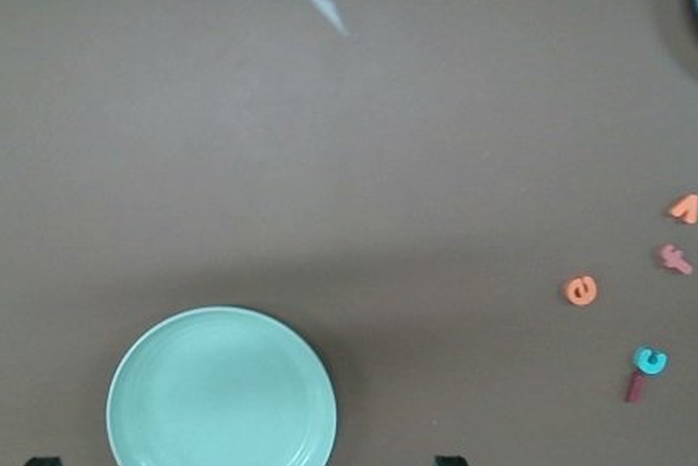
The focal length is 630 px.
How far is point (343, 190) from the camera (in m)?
0.545
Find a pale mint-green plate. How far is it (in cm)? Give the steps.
Location: (222, 397)
Opposite edges: (107, 417), (335, 417)
Size in the image = 335 - 107 = 228 px
True size ~ 19.7 cm
Depth = focal length * true size / size in the image = 630 * 19.7 / 228 = 54.4 cm
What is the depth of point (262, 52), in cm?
53.1
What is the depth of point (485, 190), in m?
0.546
